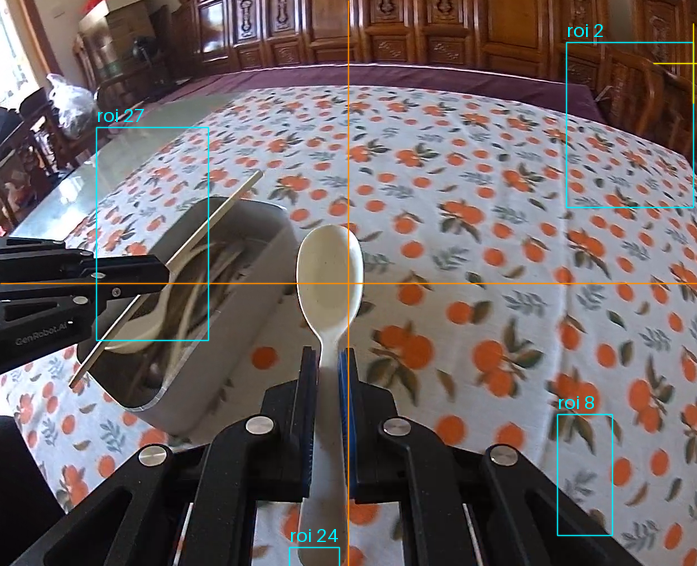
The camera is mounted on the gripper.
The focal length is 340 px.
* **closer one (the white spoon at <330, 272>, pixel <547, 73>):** The white spoon at <330, 272>.
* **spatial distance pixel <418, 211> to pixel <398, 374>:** 0.179 metres.
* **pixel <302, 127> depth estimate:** 0.521 metres.
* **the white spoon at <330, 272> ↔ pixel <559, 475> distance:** 0.198 metres.
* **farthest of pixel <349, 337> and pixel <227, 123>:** Pixel <227, 123>.
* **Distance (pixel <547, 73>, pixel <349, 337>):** 1.171 metres.
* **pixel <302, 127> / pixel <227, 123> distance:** 0.194 metres.
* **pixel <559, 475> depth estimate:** 0.167 metres.
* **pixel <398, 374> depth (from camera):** 0.236 metres.
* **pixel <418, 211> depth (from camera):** 0.343 metres.
